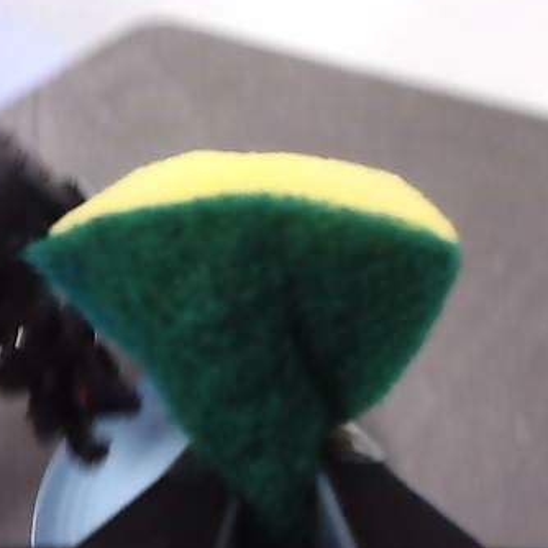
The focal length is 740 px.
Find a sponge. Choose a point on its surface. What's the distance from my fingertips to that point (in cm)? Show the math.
Where the fingertips would meet: pixel (274, 408), depth ≈ 13.4 cm
Sponge: pixel (271, 284), depth ≈ 8.8 cm
Ahead = object depth - fingertip depth = 8.8 - 13.4 = -4.6 cm
Right of the fingertips ≈ 0.0 cm
Down from the fingertips ≈ -2.4 cm
Distance = √(ahead² + right² + down²) = √((-4.6)² + 0.0² + (-2.4)²) = 5.2 cm
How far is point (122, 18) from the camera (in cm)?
105.7
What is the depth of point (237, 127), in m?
0.813
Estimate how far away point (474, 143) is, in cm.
74.0
